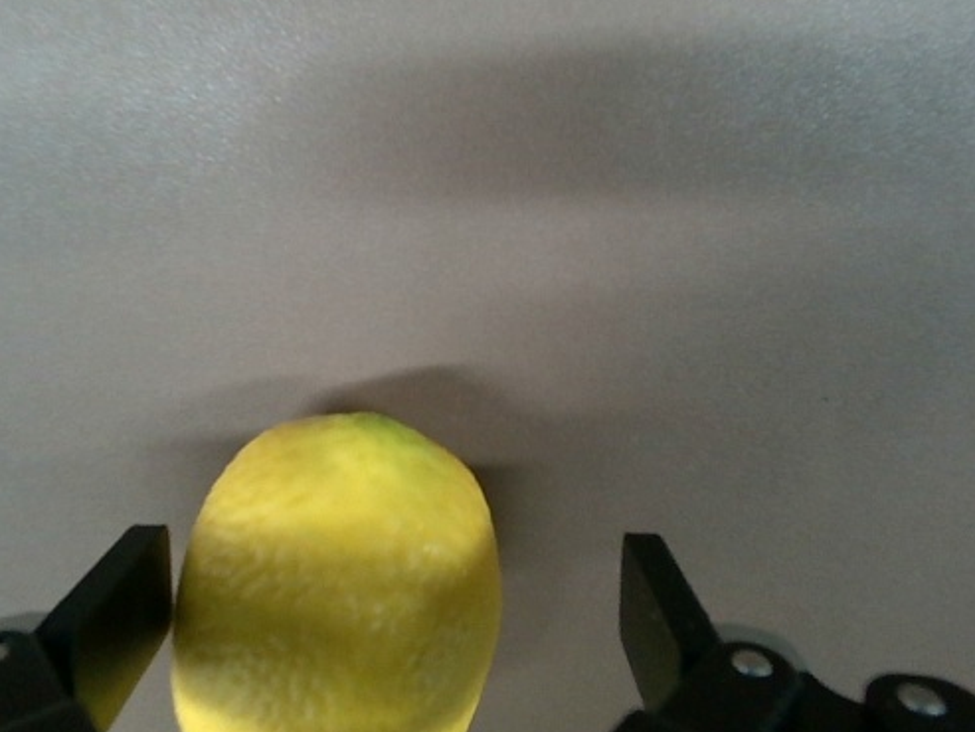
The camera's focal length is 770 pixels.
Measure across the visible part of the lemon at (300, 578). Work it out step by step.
Actual span ≈ 5.8 cm
Opposite edges: (180, 578), (501, 578)
Apparent span = 501 - 180 = 321 px
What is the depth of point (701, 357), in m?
0.172
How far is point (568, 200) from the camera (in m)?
0.164
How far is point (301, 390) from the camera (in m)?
0.173
